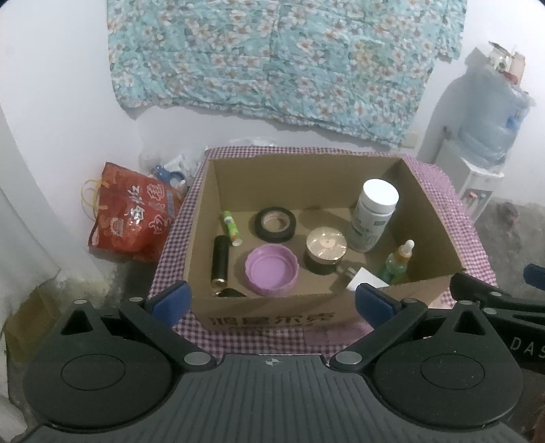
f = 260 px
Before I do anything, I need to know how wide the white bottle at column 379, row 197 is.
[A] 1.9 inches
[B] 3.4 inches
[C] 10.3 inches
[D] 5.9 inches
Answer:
A
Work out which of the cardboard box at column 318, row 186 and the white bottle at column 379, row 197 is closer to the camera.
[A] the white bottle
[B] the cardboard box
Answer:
A
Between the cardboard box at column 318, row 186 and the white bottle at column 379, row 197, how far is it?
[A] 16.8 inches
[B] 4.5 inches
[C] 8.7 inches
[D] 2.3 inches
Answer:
B
